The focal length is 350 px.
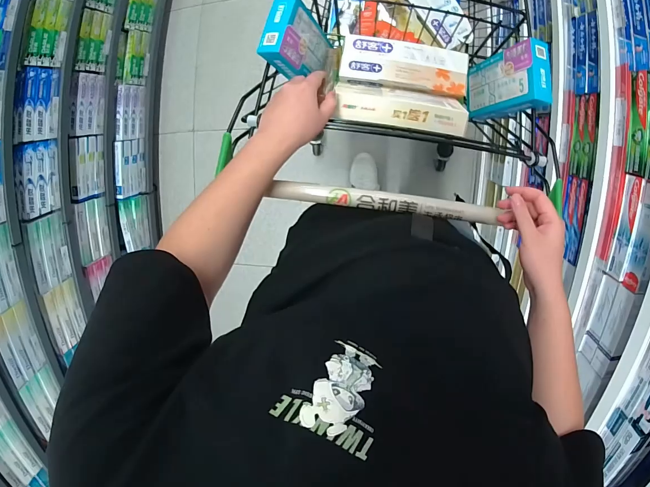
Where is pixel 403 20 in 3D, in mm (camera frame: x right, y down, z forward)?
(183, -565, 720)

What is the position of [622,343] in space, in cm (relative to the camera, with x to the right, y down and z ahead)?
(55.9, 19.7, 45.1)

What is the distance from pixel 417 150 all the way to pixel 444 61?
748 mm

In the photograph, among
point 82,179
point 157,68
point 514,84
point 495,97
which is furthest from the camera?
point 157,68

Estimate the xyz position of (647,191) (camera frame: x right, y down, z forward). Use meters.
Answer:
(0.577, -0.094, 0.409)

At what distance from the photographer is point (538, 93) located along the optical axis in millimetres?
421

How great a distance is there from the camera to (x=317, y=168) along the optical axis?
1.40 meters

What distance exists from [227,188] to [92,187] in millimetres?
1082

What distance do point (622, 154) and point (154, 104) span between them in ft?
5.54

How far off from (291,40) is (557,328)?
0.56 m

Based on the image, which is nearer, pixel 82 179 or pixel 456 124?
pixel 456 124

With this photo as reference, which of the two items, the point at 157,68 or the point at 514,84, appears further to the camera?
the point at 157,68

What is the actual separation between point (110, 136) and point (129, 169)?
0.17 metres

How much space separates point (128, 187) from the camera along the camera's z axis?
128.3 centimetres

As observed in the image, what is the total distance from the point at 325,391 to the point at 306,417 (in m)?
0.02

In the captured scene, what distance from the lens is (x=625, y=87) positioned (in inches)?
16.44

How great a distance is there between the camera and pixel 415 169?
1.32m

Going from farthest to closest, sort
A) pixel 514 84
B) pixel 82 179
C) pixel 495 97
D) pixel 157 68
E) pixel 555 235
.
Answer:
pixel 157 68 → pixel 82 179 → pixel 495 97 → pixel 514 84 → pixel 555 235

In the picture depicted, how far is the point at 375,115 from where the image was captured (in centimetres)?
52.1

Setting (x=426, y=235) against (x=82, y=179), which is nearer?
(x=426, y=235)

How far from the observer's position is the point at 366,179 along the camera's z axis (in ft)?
4.37

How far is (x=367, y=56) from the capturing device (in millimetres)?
562

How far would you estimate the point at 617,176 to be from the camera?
0.48 metres
